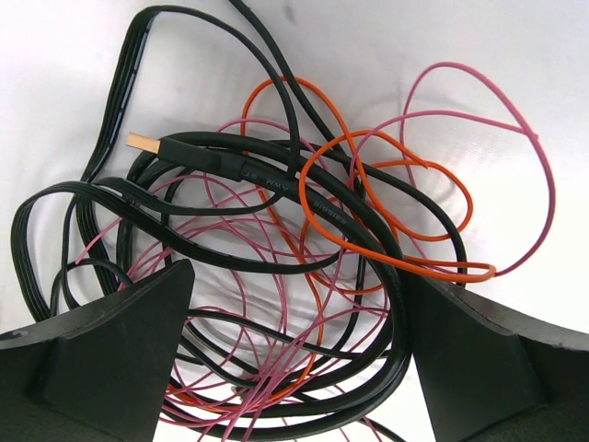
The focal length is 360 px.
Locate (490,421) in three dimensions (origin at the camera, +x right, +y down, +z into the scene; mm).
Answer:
(42, 42, 78)

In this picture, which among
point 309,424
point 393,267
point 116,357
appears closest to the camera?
point 116,357

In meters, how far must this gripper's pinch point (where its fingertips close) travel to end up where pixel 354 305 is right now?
0.036

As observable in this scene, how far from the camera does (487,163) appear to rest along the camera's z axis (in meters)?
0.139

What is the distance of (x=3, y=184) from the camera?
0.167 meters

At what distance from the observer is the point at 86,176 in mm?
155

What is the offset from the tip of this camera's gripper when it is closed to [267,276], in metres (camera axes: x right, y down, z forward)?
(-0.012, 0.006, 0.015)

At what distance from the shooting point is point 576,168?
0.447 ft

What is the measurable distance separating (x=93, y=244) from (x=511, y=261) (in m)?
0.183

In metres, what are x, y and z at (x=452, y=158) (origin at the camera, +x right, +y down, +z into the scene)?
(0.061, -0.027, 0.140)

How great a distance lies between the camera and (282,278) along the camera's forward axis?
6.48 inches

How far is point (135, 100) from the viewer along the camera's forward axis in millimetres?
148

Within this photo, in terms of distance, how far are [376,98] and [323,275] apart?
7.6cm

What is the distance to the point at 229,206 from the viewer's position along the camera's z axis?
6.17 inches

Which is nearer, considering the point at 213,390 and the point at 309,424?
the point at 309,424

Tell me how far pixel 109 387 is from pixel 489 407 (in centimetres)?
8.7

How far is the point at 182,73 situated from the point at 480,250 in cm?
14.1

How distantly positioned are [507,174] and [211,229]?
4.88 inches

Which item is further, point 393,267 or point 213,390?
point 213,390

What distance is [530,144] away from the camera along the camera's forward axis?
5.33 inches

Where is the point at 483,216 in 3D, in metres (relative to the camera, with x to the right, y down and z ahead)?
(0.076, -0.004, 0.146)

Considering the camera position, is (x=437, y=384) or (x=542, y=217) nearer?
(x=437, y=384)

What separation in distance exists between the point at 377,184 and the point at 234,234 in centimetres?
6.6

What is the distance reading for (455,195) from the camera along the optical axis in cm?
14.5

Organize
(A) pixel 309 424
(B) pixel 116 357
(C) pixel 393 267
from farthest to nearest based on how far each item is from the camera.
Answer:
(A) pixel 309 424 → (C) pixel 393 267 → (B) pixel 116 357

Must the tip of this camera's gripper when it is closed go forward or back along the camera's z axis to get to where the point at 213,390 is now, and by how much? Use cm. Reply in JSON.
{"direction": "forward", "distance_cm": 3.5}

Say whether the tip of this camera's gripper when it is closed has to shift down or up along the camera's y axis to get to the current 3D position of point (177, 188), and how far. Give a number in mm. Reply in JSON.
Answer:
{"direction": "up", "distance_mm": 34}
